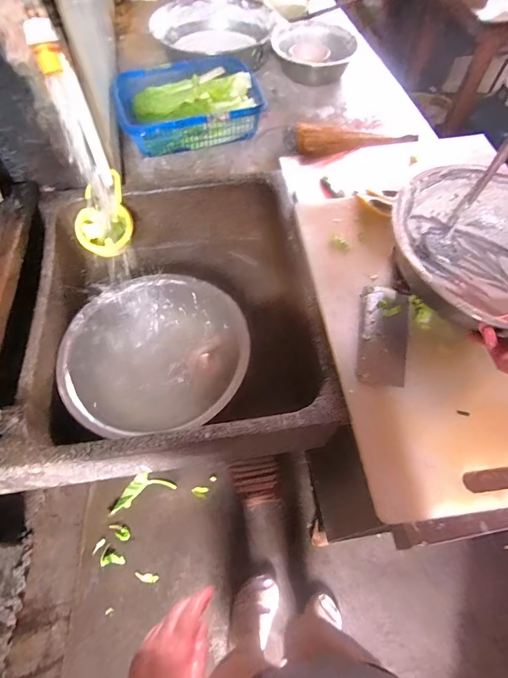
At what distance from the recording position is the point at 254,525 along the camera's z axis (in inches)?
47.28

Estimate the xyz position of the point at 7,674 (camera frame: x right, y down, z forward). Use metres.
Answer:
(-0.523, 0.713, 0.806)

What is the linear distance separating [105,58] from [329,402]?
1267 millimetres

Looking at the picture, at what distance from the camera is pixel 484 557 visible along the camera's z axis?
117.8cm

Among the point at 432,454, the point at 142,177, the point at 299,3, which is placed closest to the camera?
the point at 432,454

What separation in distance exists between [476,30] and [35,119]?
1.563 m

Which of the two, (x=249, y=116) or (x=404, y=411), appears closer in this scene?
(x=404, y=411)

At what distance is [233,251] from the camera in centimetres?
93.4

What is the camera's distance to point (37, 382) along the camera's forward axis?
0.614 m

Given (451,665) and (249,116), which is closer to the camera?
(249,116)

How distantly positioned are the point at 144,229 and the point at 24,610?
3.051 feet

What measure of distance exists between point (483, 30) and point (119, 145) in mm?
1377

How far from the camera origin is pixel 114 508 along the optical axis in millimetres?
1225

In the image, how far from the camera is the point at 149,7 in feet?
4.188

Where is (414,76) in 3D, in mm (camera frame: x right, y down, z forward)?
(834, -1364, 1972)

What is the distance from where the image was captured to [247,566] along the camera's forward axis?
3.785ft

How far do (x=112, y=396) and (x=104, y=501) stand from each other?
78.9 centimetres

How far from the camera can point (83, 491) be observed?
120.8cm

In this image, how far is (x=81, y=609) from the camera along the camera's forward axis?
1.095m

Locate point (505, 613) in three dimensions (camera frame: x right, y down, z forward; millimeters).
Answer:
(736, 804, 1111)

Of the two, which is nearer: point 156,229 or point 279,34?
point 156,229

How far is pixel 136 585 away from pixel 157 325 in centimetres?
87.5

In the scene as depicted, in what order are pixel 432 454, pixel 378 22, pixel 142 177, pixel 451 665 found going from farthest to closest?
pixel 378 22 → pixel 451 665 → pixel 142 177 → pixel 432 454
